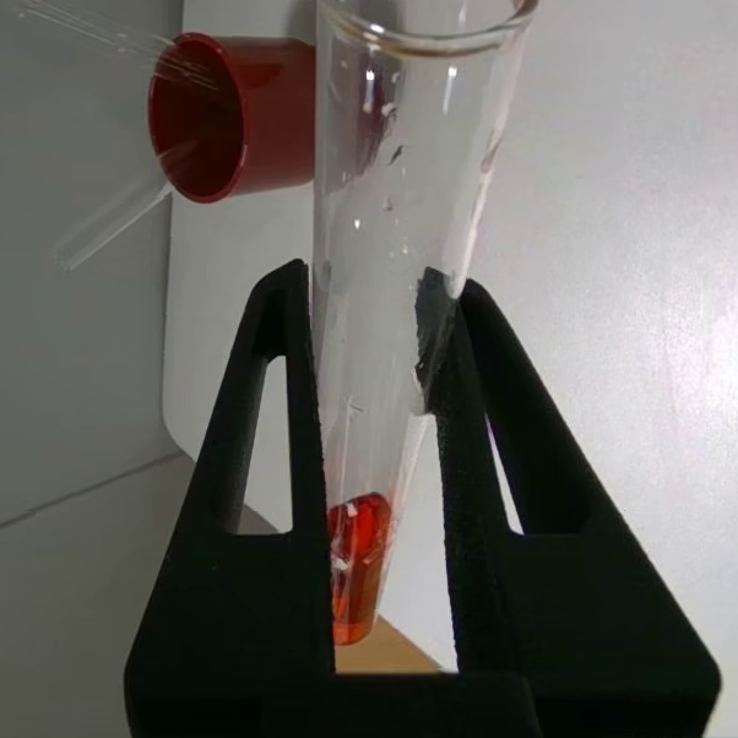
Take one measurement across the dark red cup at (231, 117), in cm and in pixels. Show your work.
Real size: about 7.4 cm
Edge pixels: (231, 37), (231, 194)
Size in the image = 194 - 37 = 157 px
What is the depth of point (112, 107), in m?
0.520
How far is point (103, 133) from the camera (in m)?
0.524
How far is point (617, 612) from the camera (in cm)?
7.2
